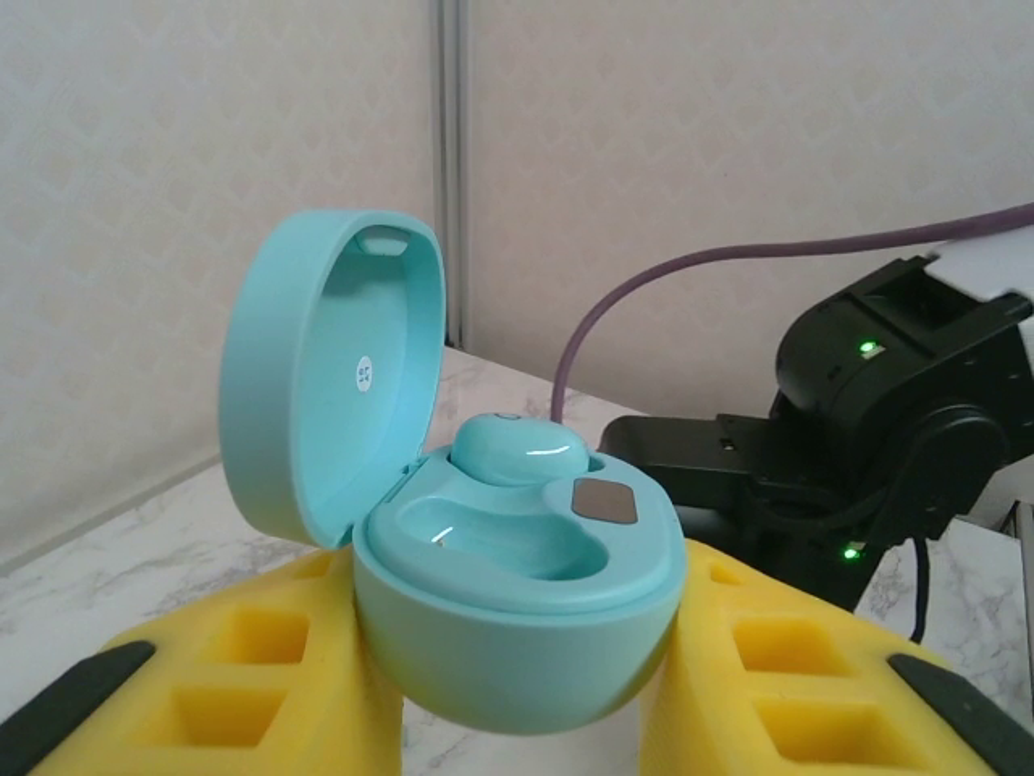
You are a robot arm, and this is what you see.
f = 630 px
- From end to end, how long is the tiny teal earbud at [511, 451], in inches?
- About 0.8in, I think.
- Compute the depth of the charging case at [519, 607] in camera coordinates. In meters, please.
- Somewhere near 0.065m.
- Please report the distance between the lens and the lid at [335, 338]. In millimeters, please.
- It's roughly 92mm from the lens.
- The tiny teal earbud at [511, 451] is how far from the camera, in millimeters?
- About 92mm.
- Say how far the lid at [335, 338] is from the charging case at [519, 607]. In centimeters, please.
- They're about 4.9cm apart.
